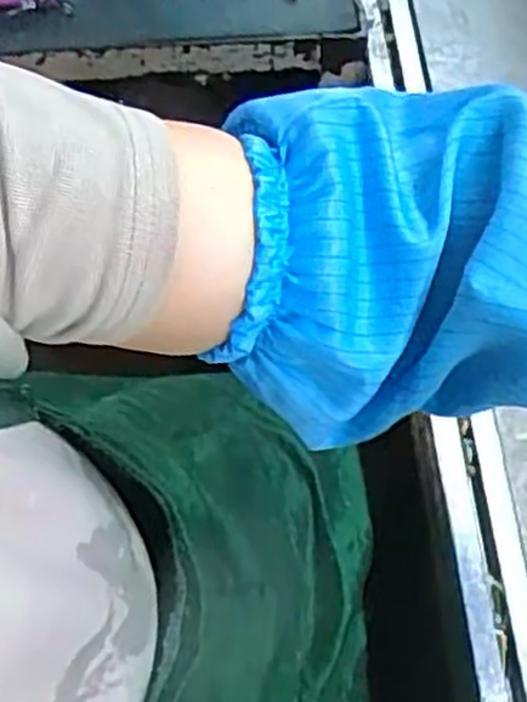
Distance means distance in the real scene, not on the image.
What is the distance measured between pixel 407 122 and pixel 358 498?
15.88 inches

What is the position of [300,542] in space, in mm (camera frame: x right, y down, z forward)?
(27, 133, 624)

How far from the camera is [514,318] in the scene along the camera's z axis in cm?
22.5

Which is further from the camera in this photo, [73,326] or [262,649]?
[262,649]

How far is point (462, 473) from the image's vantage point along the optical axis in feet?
1.741

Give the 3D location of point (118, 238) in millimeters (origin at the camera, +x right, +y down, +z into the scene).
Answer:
(-40, -31, 237)

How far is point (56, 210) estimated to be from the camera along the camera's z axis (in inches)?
9.03

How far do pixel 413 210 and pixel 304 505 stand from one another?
39.9 cm

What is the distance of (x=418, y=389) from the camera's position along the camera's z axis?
10.62 inches

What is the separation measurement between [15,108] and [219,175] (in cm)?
6.4

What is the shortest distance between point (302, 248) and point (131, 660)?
0.473 feet

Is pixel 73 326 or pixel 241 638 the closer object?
pixel 73 326

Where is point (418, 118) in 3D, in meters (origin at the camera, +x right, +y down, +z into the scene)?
(0.053, -0.080, 0.285)

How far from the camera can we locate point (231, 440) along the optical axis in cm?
62.1

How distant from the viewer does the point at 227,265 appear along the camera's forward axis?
0.818ft

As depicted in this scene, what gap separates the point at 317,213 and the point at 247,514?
1.131 ft

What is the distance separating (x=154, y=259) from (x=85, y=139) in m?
0.038

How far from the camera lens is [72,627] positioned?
258 mm

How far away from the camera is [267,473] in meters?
0.625

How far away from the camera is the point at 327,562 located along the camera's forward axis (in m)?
0.627
